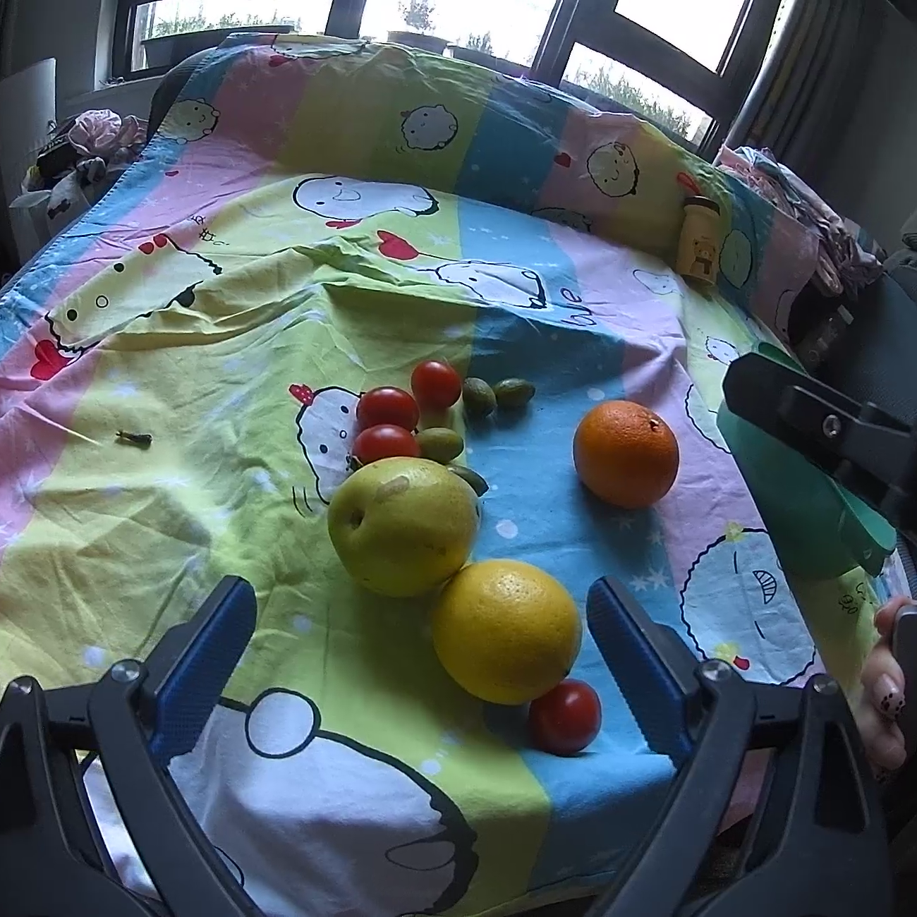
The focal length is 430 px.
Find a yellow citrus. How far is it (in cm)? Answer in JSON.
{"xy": [504, 631], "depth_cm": 13.0}
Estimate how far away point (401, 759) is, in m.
0.114
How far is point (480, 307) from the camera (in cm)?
27.6
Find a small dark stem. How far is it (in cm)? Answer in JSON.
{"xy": [133, 440], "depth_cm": 19.2}
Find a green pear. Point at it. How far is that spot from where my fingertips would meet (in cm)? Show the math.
Where the fingertips would meet: pixel (427, 574), depth ≈ 13.1 cm
Green pear: pixel (401, 524), depth ≈ 14.1 cm
Forward = object depth − fingertip depth = 14.1 − 13.1 = 1.0 cm
Right of the fingertips ≈ -0.9 cm
Down from the fingertips ≈ -1.4 cm
Straight-line distance = √(forward² + right² + down²) = √(1.0² + (-0.9)² + (-1.4)²) = 1.9 cm
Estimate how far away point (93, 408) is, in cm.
18.8
